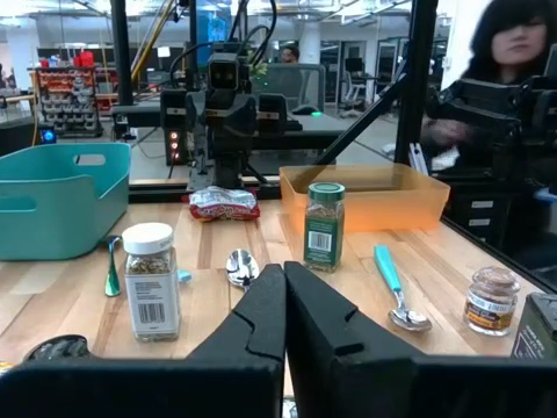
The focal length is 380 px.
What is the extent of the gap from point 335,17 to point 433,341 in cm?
420.5

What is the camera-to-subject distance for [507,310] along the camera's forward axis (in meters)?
0.372

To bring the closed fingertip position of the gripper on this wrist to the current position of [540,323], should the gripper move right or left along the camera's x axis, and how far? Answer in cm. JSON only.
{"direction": "right", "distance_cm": 18.1}

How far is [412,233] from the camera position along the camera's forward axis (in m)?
0.612

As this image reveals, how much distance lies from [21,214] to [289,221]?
1.315ft

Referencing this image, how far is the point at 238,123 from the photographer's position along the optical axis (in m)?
0.535

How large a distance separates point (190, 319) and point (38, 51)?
503.4 cm

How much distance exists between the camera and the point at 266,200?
0.763m

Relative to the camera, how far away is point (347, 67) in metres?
4.087

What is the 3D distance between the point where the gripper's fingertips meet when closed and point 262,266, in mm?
396

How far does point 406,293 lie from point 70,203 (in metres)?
0.426

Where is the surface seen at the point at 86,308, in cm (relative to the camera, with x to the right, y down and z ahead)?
(-21.2, 11.0, 39.5)

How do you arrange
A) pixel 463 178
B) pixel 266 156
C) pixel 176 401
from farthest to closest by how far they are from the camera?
1. pixel 266 156
2. pixel 463 178
3. pixel 176 401

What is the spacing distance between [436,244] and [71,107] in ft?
15.763

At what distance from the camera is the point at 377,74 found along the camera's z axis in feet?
13.509

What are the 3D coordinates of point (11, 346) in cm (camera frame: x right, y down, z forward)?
(-25.5, 13.1, 33.3)

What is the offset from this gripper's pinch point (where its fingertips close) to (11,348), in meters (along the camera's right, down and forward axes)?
(-0.254, 0.113, 0.222)

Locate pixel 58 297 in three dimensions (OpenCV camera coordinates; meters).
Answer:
(-0.255, 0.103, 0.412)

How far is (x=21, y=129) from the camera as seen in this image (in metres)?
3.712

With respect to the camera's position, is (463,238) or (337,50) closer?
(463,238)

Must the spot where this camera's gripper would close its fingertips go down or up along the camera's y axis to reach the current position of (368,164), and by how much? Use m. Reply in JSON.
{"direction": "up", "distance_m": 0.109}

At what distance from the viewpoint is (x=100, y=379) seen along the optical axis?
0.034 m

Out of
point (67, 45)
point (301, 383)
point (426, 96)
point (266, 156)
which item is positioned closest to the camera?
point (301, 383)

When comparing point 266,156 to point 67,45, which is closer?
point 266,156

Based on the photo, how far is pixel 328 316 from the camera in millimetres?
74

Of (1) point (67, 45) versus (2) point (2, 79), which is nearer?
(2) point (2, 79)

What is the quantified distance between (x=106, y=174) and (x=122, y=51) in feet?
2.087
